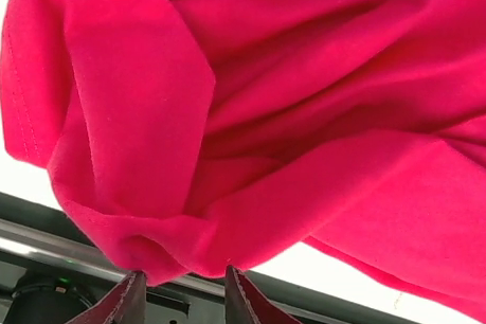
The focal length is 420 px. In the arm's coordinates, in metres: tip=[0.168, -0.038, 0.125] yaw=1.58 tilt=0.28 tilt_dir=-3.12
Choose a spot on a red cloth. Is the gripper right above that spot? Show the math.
Red cloth: pixel (216, 118)
Where the gripper would land: (184, 186)
Gap right in the picture ≈ 0.017 m
Gap up in the picture ≈ 0.021 m
Picture right, in the arm's axes = (cos(yaw), sin(yaw)) = (cos(1.58), sin(1.58)) = (-0.009, 1.000)
Picture up, in the arm's axes = (-sin(yaw), cos(yaw)) = (-1.000, -0.009)
Move = gap right · picture right + gap up · picture up = 0.017 · (-0.009, 1.000) + 0.021 · (-1.000, -0.009) = (-0.021, 0.017) m
New position = tip + move = (0.168, -0.038) + (-0.021, 0.017) = (0.147, -0.021) m
Distance to move = √((-0.021)² + 0.017²) = 0.027 m
Lined up (within 0.02 m)? 0.027 ≥ 0.02, so no
